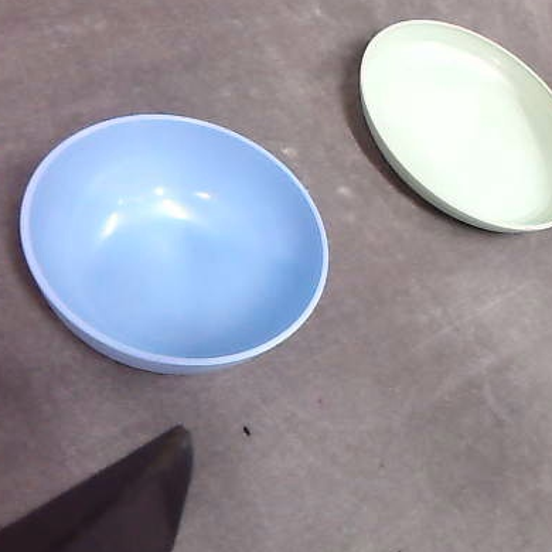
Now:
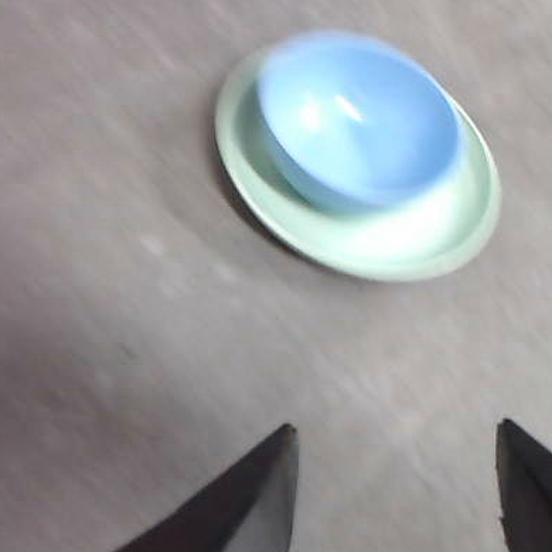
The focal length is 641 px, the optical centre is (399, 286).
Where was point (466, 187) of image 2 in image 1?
out of view
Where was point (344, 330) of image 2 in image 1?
[439, 267]
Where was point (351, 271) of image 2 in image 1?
[454, 217]
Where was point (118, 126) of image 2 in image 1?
[272, 51]
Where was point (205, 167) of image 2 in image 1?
[339, 103]
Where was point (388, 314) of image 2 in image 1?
[478, 265]
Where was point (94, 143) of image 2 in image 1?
[250, 59]
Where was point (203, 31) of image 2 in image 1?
out of view
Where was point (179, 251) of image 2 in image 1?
[308, 163]
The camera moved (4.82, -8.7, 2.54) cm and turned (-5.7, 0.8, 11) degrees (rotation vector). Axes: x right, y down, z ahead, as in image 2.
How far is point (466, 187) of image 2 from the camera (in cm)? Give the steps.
Match in image 1: out of view, so can't triangulate
Depth by eye ≈ 48.6 cm
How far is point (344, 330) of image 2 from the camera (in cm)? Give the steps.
Match in image 1: (439, 267)
Lens distortion: small
Without the rotation = (439, 267) rotated by (5.7, -0.8, -11) degrees = (420, 197)
Parallax in y = 197 − 330 = -133 px
Pixels from centre = 197 − 286 = -89 px
Depth = (focal length × move down − pixels from centre × move ahead) ÷ parallax = (641 × (-8.7) − (-89) × 2.54) ÷ (-133) = (-5576.7 − (-226.06)) ÷ (-133) = -5350.64 ÷ (-133) = 40.2 cm
